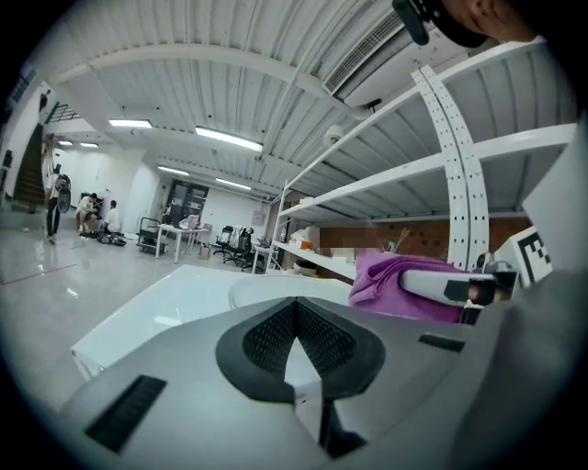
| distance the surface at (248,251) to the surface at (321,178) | 3.00 metres. |
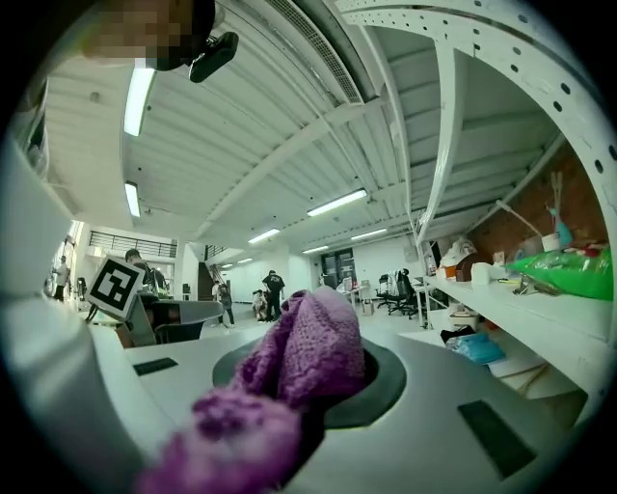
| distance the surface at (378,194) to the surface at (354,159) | 1.20 metres. |
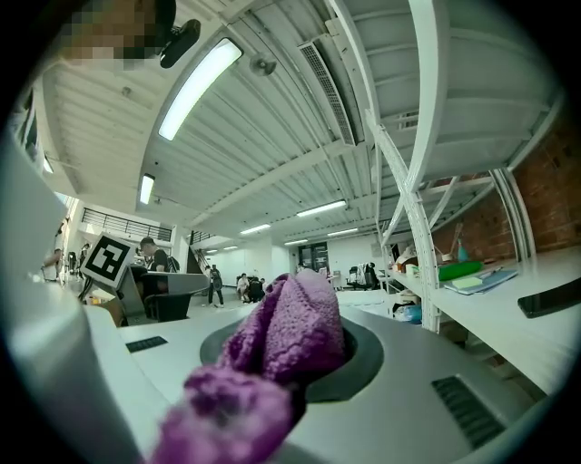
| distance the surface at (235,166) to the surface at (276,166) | 0.73 metres. |
